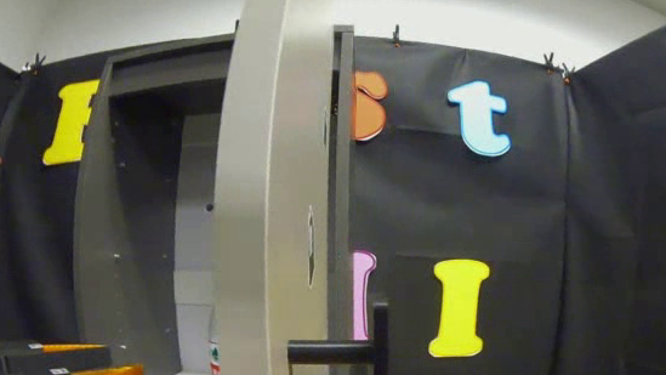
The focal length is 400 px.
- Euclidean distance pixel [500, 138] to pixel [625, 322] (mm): 694
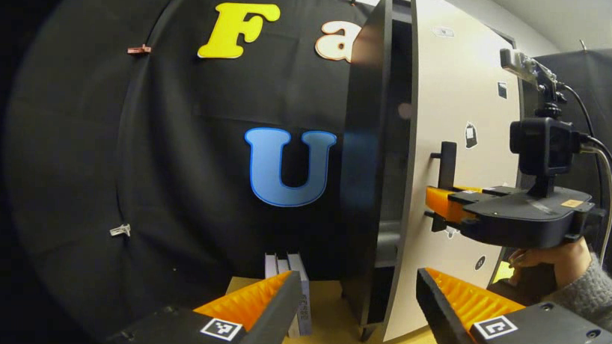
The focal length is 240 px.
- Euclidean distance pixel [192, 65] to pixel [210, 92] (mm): 153
